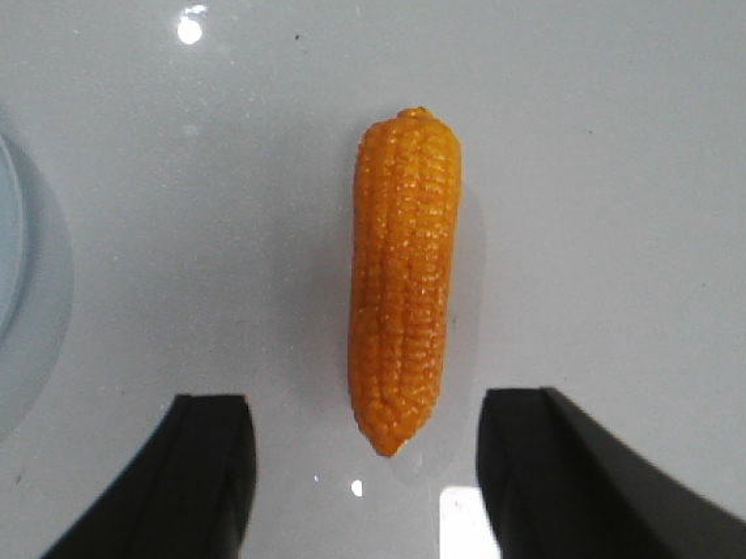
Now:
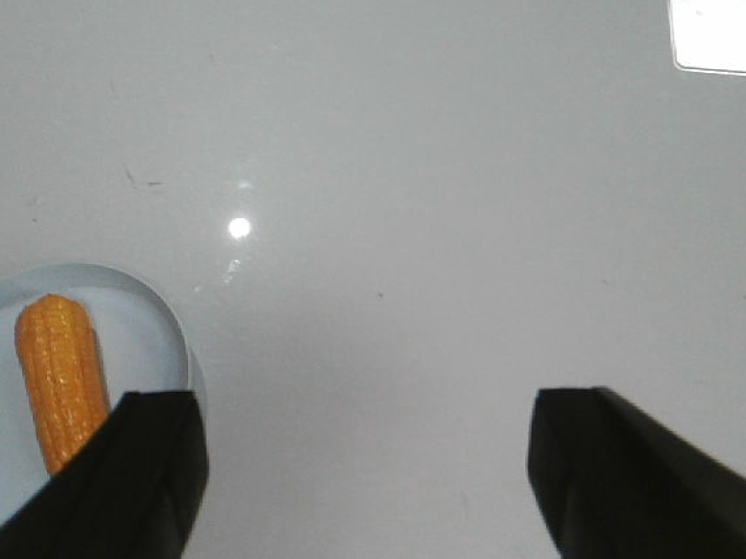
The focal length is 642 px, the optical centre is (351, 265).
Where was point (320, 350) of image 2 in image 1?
[221, 137]
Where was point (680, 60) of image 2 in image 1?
out of view
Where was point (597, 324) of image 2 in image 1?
[635, 34]
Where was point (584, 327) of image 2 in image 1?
[615, 41]
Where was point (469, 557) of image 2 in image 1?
[465, 392]
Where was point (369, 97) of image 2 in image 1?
out of view
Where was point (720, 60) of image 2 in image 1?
out of view
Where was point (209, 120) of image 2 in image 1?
out of view
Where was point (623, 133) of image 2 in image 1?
out of view
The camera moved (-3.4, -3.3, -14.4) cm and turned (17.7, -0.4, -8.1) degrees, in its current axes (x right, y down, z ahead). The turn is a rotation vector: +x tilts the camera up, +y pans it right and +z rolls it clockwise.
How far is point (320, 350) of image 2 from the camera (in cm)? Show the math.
Same point in image 1: (221, 137)
Lens distortion: small
With the camera's turn undone = (221, 137) rotated by (-17.7, 0.4, 8.1) degrees = (233, 320)
Parallax in x = 233 - 320 = -87 px
Pixels from centre = 233 - 351 = -118 px
Depth = (focal length * move right - pixels from centre * move ahead) / parallax = (642 * (-3.4) - (-118) * (-14.4)) / (-87) = (-2182.8 - 1699.2) / (-87) = -3882 / (-87) = 44.6 cm
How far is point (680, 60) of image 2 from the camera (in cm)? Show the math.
Same point in image 1: out of view, so can't triangulate
Depth by eye: about 56.0 cm
